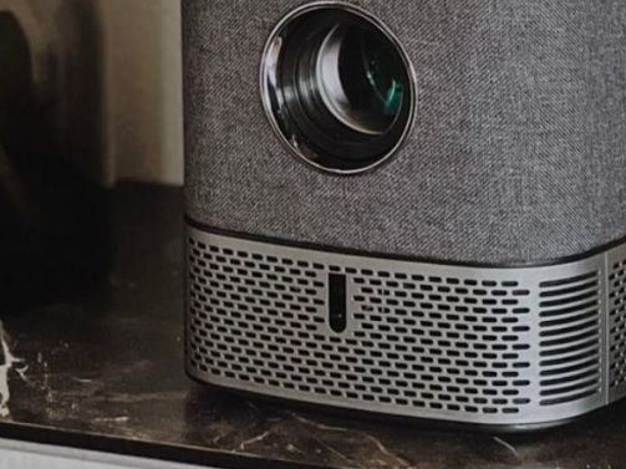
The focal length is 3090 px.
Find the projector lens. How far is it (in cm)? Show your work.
Pixel: (336, 86)
Opposite edges: (304, 6), (370, 168)
Apparent span = sqrt((370 - 304)^2 + (168 - 6)^2) = 175 px
Physical span ≈ 5.8 cm
Distance = focal length * physical span / apparent span = 3090 * 5.8 / 175 = 102.4 cm
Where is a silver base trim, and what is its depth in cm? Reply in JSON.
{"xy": [452, 326], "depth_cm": 99.4}
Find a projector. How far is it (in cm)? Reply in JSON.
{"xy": [448, 137], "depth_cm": 97.8}
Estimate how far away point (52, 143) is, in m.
1.158
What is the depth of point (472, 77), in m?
0.970
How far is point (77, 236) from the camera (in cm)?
117.7
